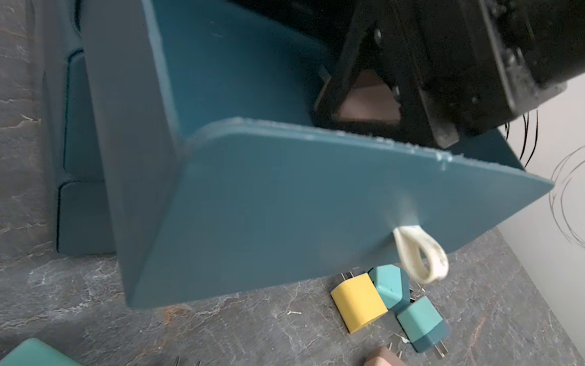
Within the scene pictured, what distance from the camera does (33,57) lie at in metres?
0.344

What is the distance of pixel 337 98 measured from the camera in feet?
0.595

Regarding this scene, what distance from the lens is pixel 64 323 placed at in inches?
8.80

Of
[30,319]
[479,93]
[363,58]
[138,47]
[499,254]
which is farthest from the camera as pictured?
[499,254]

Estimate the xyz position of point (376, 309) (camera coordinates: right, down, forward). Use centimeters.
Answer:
(8.2, 11.4, 31.1)

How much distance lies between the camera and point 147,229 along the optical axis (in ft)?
0.274

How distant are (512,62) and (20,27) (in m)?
0.398

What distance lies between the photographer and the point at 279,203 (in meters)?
0.085

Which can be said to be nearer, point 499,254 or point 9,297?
point 9,297

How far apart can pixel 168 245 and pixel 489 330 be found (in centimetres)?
48.0

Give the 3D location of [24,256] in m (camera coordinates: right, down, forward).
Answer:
(-0.162, 0.045, 0.239)

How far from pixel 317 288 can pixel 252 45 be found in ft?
0.689

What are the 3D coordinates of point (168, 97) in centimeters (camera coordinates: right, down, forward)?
(-2.3, -1.5, 7.6)

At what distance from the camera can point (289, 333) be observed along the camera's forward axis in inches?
11.18

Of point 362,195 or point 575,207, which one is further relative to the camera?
point 575,207

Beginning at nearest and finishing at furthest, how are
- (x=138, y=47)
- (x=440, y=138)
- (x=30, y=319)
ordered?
(x=138, y=47), (x=440, y=138), (x=30, y=319)

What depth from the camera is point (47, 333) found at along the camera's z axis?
0.217 m

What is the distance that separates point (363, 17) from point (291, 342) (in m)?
0.232

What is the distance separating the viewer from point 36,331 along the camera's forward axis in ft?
0.707

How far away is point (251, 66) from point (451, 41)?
0.363 feet

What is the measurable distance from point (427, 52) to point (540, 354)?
0.534 m

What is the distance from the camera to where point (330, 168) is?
7.9cm

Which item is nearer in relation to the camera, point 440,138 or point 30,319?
point 440,138
